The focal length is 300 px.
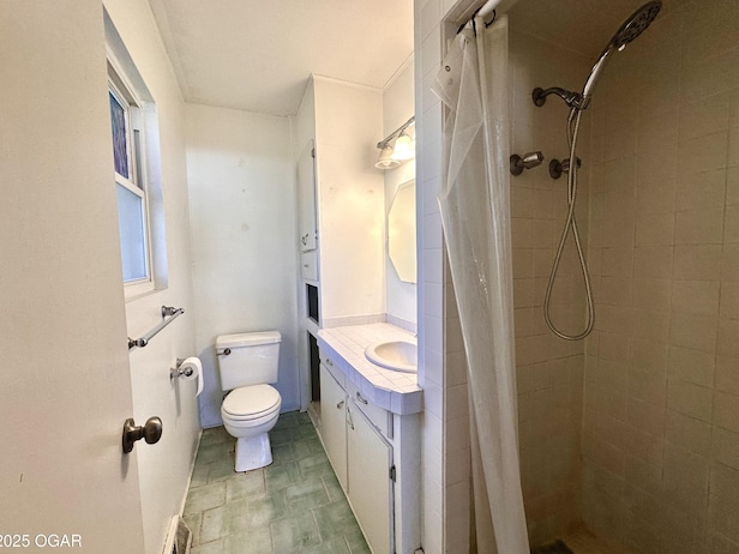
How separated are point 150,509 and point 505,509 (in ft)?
4.06

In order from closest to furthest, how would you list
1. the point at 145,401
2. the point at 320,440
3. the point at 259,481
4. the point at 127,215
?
the point at 145,401, the point at 127,215, the point at 259,481, the point at 320,440

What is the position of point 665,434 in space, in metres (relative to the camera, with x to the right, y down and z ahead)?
(1.19, 0.63, 1.21)

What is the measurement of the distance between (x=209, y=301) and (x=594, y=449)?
8.58ft

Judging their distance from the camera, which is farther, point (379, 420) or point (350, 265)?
point (350, 265)

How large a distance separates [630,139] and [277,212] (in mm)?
2269

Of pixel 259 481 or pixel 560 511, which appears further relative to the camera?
pixel 259 481

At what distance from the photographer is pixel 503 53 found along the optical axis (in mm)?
901

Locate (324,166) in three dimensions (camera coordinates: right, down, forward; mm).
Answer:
(-305, -742, 1991)

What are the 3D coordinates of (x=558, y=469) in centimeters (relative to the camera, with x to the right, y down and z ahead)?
(88, 90, 140)

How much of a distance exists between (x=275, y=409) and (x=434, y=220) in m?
1.63

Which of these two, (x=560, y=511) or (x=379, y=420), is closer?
(x=379, y=420)

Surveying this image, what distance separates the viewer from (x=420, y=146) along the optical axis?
1087 mm

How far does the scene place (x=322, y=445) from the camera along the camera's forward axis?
7.00 feet

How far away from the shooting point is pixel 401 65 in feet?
6.09

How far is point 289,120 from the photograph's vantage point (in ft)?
8.29

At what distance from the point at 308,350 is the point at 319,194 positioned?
1298 mm

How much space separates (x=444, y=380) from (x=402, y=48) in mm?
1811

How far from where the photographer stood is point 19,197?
0.34 metres

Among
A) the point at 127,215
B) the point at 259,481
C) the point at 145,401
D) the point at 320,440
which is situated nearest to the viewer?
the point at 145,401

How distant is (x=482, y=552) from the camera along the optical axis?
105 centimetres

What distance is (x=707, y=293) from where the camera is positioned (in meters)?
1.10

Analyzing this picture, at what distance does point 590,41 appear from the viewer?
1.28 meters
